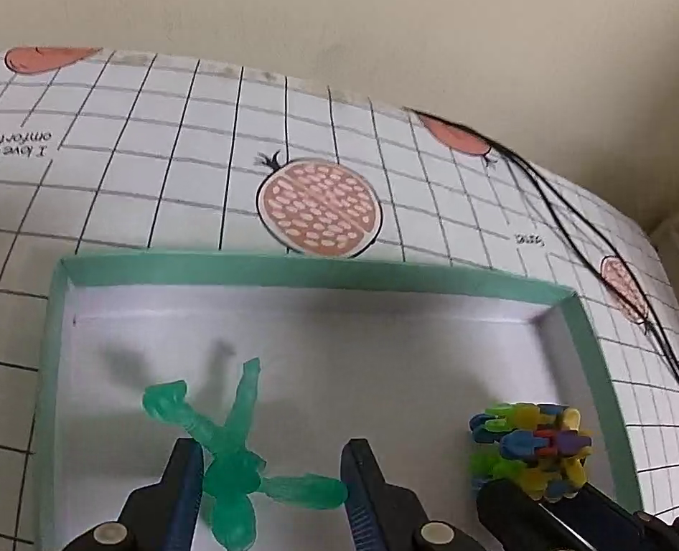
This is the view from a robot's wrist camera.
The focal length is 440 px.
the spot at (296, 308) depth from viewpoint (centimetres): 16.6
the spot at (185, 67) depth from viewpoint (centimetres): 25.3
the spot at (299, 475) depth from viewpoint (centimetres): 13.3
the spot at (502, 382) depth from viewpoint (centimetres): 19.1
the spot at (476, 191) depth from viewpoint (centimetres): 28.0
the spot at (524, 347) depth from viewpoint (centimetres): 21.0
